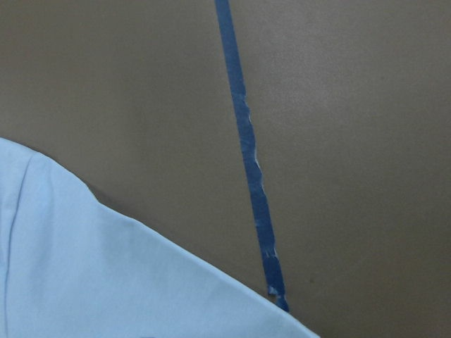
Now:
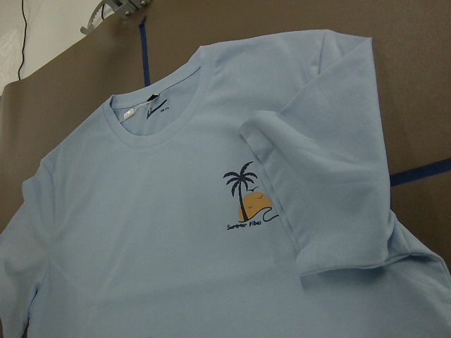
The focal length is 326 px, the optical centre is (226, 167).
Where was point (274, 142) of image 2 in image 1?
out of view
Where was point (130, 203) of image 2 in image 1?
out of view
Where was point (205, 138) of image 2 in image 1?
out of view
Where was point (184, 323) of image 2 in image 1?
out of view
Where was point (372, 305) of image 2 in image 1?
out of view
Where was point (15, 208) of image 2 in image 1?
out of view
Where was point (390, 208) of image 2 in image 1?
out of view
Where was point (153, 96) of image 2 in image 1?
out of view
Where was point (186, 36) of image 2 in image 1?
out of view
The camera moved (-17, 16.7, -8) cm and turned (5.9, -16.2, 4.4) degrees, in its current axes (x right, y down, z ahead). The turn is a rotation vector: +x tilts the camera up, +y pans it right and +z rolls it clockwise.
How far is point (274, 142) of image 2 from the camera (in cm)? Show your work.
Same point in image 1: out of view, so can't triangulate
Depth ≈ 33.5 cm
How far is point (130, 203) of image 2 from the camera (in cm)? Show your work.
Same point in image 1: out of view, so can't triangulate
Depth ≈ 42.3 cm
